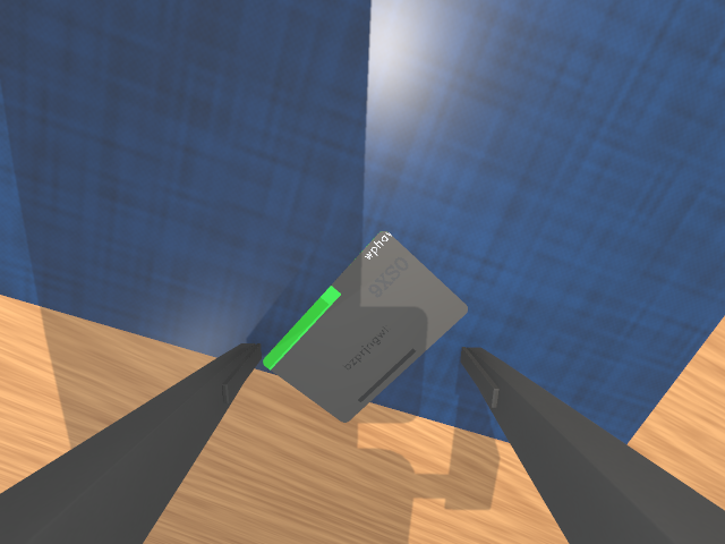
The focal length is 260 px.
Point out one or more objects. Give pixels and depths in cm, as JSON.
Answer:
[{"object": "card", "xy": [365, 329], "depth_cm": 11.8}]

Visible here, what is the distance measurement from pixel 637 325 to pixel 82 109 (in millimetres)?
248

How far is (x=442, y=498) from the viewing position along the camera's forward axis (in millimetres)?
146

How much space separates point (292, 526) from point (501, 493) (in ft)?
0.402

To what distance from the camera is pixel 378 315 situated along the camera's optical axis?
0.382 feet

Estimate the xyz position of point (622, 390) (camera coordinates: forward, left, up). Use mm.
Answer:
(127, -129, -59)

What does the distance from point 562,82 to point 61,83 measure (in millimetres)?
184

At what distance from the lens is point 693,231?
0.107m

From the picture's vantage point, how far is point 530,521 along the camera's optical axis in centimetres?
15.0

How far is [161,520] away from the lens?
15.1cm

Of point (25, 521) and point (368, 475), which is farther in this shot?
point (368, 475)

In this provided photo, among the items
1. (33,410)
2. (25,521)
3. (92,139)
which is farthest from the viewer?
(33,410)

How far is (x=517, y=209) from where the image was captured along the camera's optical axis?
105 mm

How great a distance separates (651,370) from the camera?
0.124 meters

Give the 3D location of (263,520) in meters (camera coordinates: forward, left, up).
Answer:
(0.151, 0.058, -0.146)

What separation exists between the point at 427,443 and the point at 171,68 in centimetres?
19.9

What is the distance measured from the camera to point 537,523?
151mm
